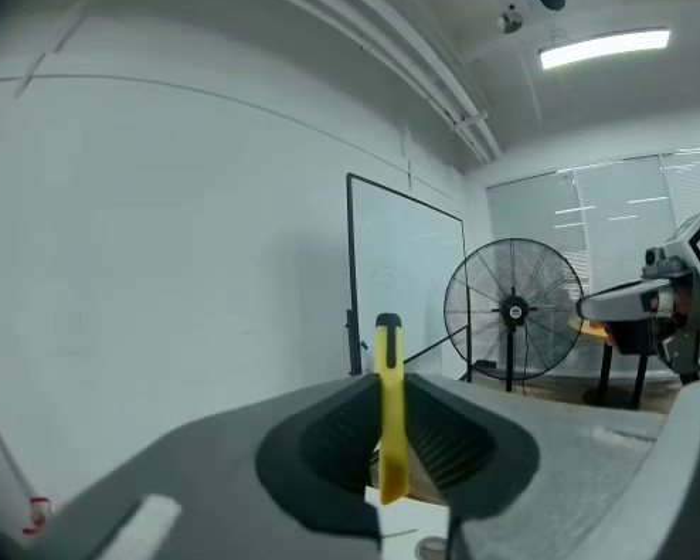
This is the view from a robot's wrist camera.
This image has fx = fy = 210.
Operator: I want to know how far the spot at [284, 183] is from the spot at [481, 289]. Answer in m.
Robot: About 1.177 m.
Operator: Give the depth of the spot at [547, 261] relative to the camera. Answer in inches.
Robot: About 30.6 in.
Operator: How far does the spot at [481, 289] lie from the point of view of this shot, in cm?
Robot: About 104.2 cm.
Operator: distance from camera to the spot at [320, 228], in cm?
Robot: About 110.7 cm.
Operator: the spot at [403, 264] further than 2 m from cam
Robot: No.
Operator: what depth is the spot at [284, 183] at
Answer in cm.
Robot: About 98.6 cm.
